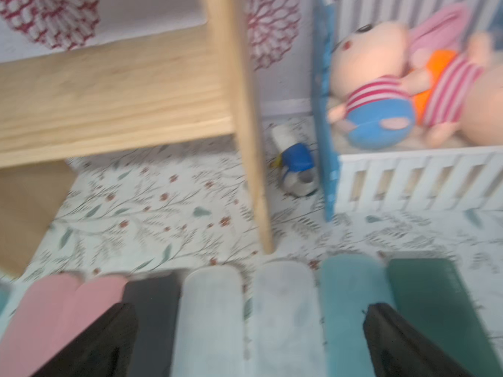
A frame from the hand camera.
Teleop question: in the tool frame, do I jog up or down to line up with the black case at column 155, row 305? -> down
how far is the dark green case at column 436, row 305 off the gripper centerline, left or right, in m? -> right 0.189
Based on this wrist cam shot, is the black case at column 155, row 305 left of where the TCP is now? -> yes
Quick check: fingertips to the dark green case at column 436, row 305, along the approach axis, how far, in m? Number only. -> 0.112
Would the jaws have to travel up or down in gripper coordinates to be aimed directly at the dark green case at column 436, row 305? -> down
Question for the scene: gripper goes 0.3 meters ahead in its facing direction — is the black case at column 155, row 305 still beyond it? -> no
